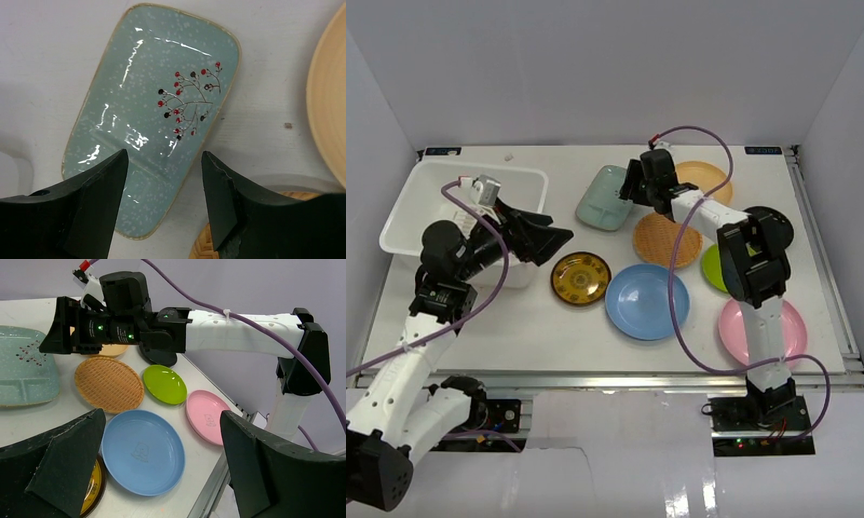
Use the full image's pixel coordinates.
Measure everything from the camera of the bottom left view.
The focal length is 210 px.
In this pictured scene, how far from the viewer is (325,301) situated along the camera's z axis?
592mm

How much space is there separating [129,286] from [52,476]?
307 millimetres

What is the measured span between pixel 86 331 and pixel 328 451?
0.878 meters

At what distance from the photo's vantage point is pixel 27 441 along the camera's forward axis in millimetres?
90

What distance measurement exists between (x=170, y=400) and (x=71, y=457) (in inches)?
20.66

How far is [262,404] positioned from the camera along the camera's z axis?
812 millimetres

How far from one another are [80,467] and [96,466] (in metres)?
0.320

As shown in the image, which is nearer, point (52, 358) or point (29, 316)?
point (52, 358)

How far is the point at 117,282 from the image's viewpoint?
1.045ft

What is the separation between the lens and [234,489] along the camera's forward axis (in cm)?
11.5

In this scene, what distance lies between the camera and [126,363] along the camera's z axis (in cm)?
63.6

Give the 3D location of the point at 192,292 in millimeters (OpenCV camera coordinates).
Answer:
(88, -361, 778)

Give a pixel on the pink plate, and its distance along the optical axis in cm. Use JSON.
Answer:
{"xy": [210, 417], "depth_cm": 67.1}

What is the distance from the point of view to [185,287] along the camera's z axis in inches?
30.84

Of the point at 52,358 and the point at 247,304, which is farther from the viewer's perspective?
the point at 247,304

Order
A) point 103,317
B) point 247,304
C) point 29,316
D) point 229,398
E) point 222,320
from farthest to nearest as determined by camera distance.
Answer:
point 229,398 → point 247,304 → point 29,316 → point 103,317 → point 222,320

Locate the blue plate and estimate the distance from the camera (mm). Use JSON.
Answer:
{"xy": [143, 451], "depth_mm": 474}

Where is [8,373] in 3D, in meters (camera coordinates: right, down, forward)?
(-0.330, -0.035, 0.432)

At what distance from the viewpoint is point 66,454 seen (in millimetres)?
98
